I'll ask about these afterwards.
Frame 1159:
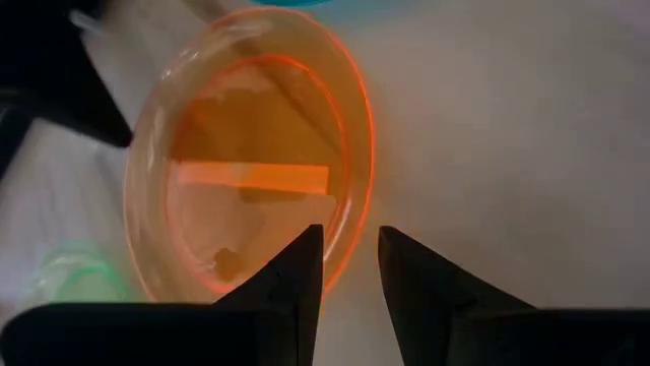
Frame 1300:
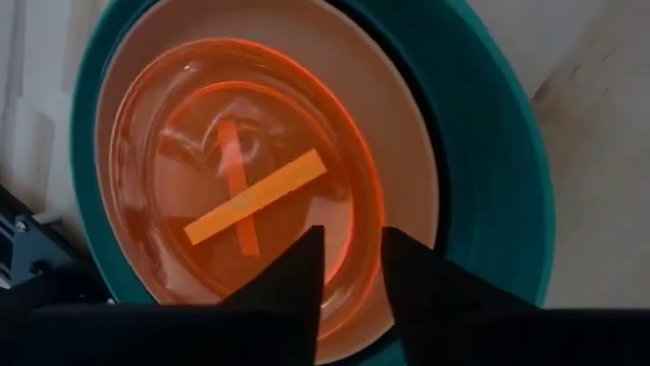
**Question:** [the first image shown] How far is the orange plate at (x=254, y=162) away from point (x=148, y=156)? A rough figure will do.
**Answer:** Roughly 3 inches.

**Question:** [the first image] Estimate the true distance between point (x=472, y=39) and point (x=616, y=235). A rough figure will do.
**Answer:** Roughly 3 inches in a straight line.

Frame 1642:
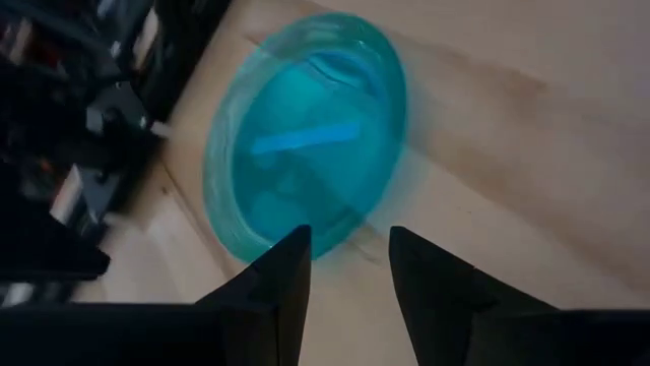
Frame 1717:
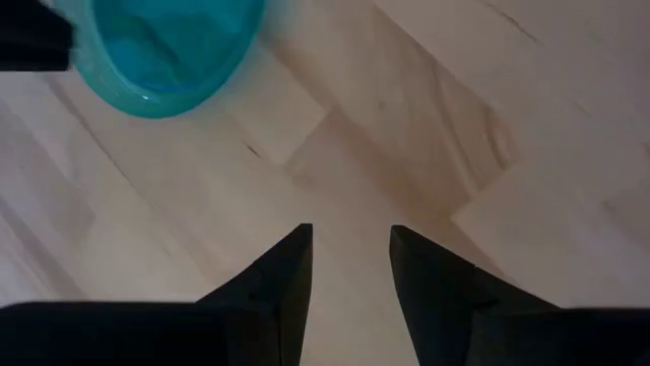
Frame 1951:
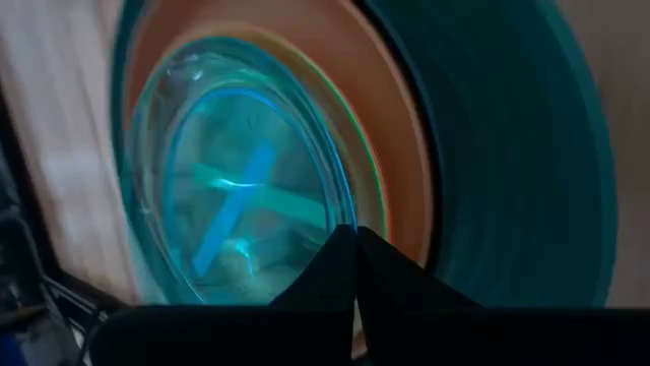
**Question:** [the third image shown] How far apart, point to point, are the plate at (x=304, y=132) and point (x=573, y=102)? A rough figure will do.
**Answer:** It's about 6 inches.

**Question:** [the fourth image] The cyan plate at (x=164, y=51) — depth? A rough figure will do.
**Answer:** It's roughly 8 inches from the lens.

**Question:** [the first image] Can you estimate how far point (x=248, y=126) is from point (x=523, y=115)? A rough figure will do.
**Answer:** Best guess: 5 inches.

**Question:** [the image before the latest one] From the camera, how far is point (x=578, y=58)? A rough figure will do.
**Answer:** Roughly 5 inches from the viewpoint.

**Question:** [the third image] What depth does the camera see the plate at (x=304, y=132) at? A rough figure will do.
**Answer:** The camera is 9 inches from the plate at (x=304, y=132).

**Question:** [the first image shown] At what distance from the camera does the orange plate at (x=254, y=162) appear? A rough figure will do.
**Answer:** Close to 6 inches.

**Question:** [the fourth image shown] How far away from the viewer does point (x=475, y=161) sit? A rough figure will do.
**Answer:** 6 inches.

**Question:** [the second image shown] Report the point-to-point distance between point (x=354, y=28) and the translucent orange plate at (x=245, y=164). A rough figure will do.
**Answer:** 3 inches

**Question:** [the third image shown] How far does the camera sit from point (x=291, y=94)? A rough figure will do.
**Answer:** I'd estimate 9 inches.

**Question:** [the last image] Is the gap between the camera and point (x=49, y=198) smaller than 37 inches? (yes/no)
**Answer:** Yes.

